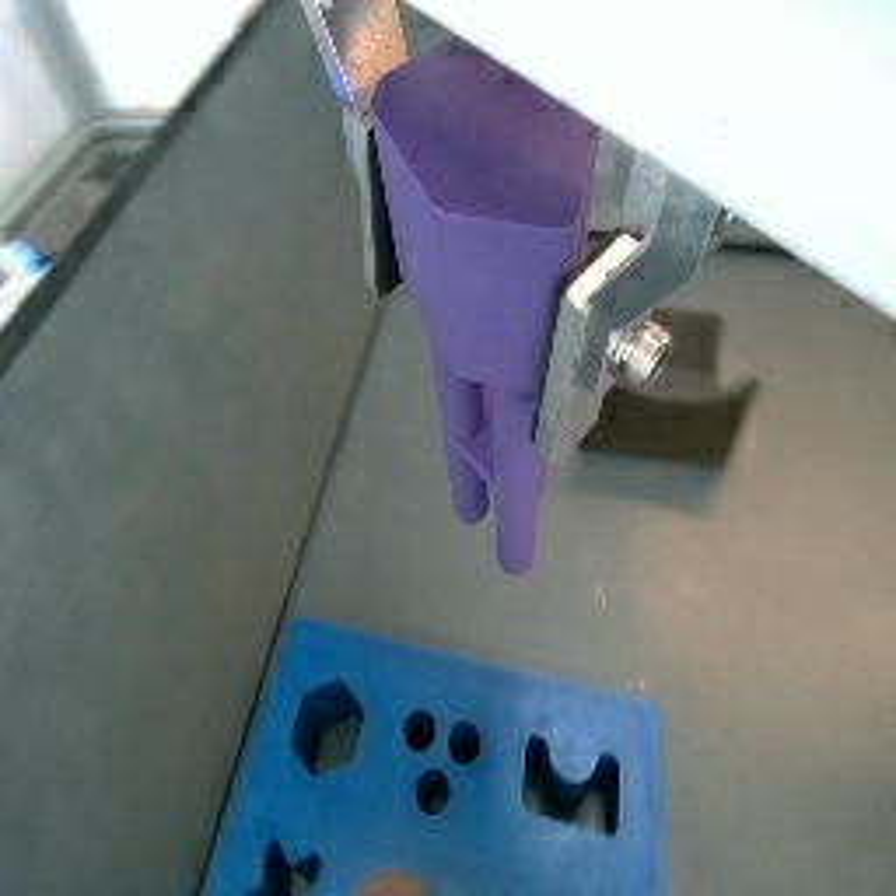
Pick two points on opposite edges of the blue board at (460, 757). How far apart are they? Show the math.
True size: about 23.4 cm
Edge pixels: (246, 757), (659, 757)
Size in the image = 659 - 246 = 413 px
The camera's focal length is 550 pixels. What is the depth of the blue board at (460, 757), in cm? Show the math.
Depth = focal length * true size / size in the image = 550 * 23.4 / 413 = 31.2 cm
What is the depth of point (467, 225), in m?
0.123
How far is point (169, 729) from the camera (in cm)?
33.7
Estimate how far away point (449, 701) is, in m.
0.323
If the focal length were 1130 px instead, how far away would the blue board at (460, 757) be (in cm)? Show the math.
Depth = focal length * true size / size in the image = 1130 * 23.4 / 413 = 64.0 cm
